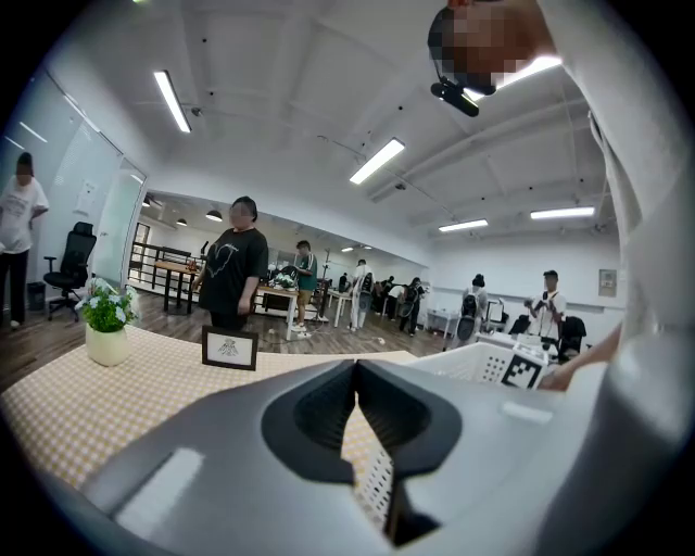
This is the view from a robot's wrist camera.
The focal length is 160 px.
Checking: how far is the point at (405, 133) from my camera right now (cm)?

about 206.2 cm

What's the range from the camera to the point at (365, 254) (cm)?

about 535.8 cm

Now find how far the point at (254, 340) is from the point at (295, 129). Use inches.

about 142.0 in

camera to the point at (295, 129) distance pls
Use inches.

about 92.5 in

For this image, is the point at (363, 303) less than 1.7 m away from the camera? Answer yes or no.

no

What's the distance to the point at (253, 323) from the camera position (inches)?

about 100.2 in

